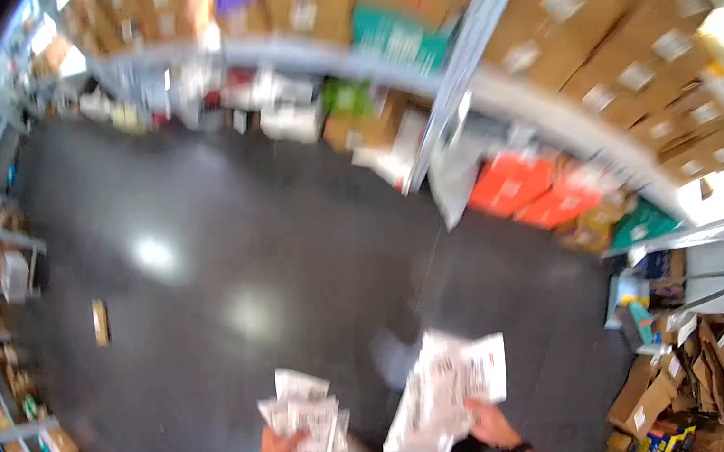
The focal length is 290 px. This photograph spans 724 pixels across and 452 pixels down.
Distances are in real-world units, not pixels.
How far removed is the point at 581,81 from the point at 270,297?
1.188 m

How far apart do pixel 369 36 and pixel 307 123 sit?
63.2 centimetres

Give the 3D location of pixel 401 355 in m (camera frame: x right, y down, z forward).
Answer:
(0.137, 0.471, 0.988)

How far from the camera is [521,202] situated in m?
0.926

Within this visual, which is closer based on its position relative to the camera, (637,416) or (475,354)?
(475,354)

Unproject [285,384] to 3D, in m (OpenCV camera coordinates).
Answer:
(-0.175, 0.335, 0.550)

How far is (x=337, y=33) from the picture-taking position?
498 mm

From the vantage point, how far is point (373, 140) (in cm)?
105.3

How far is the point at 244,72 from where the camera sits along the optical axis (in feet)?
2.864

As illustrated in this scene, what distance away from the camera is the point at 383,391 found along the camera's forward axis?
954 millimetres

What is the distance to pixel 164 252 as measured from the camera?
4.113 ft

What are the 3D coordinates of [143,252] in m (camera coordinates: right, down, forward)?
(-1.259, 0.124, 1.323)

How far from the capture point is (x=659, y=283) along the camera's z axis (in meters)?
0.810

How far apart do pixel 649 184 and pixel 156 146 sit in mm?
2103

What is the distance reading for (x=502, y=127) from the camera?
63.5 centimetres

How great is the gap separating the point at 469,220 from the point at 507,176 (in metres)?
0.284

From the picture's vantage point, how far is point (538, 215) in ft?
3.126

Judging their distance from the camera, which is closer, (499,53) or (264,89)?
(499,53)

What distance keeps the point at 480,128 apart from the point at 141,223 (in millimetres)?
1752

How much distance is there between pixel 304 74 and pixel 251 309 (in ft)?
2.875

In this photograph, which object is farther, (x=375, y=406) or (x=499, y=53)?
(x=375, y=406)
